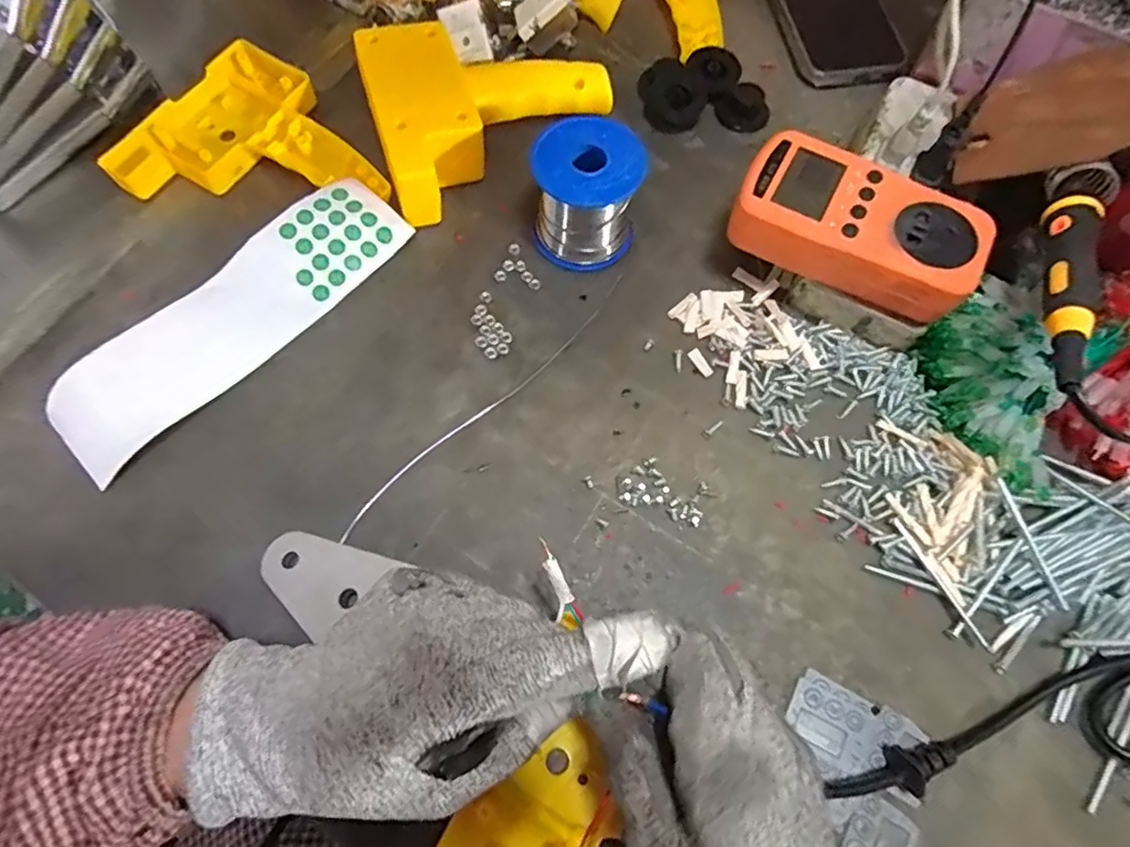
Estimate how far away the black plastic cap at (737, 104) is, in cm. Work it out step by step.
Edges: (713, 107), (769, 107)
True size ~ 4.0 cm
Apparent size = 769 - 713 = 56 px
Focal length ~ 590 px
Depth = focal length * true size / apparent size = 590 * 4.0 / 56 = 42.1 cm
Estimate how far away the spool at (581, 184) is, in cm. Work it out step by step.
Edges: (588, 115), (588, 271)
True size ~ 9.2 cm
Apparent size = 271 - 115 = 156 px
Depth = focal length * true size / apparent size = 590 * 9.2 / 156 = 34.8 cm
